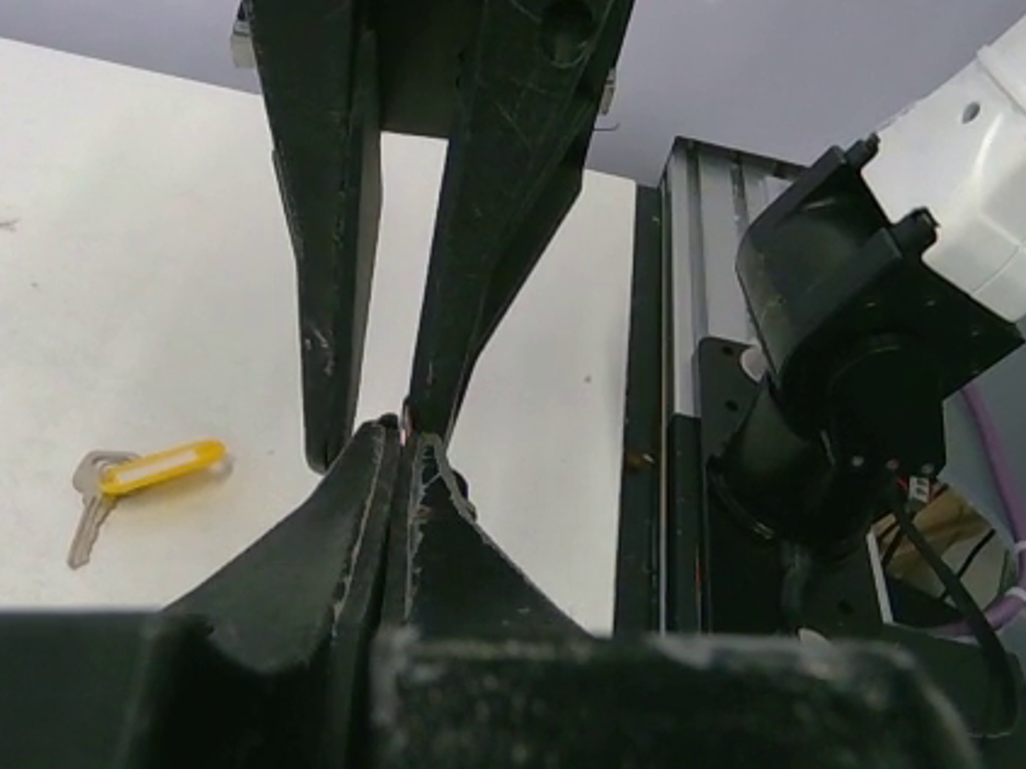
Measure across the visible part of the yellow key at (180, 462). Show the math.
Real size: about 4.7 cm
Opposite edges: (101, 484), (225, 451)
Size in pixels = sqrt((225 - 101)^2 + (484 - 451)^2) = 128 px
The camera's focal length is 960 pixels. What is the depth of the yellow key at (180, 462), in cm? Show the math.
Depth = focal length * real size / size in pixels = 960 * 4.7 / 128 = 35.2 cm
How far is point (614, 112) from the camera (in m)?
0.633
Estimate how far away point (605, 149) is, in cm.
65.0
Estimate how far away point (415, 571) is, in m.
0.089
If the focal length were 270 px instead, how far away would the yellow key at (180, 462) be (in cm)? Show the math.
Depth = focal length * real size / size in pixels = 270 * 4.7 / 128 = 9.9 cm
